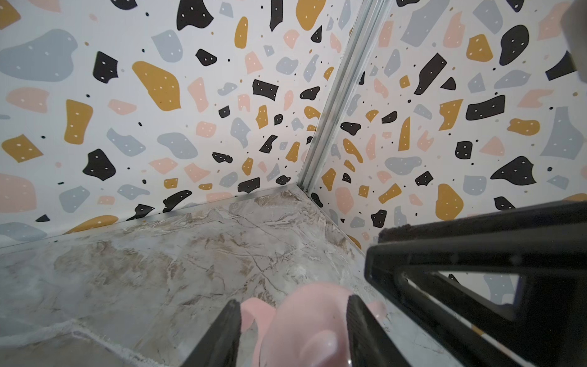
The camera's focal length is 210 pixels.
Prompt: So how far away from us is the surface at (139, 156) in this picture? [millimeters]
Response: 298mm.

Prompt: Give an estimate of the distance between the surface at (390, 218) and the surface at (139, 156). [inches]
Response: 18.3in.

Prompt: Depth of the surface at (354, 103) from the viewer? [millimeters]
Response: 462mm.

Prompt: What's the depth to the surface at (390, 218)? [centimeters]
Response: 44.3cm.

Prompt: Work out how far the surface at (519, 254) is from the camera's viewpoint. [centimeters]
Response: 6.2cm.

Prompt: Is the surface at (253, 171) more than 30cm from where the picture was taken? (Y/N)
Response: Y.

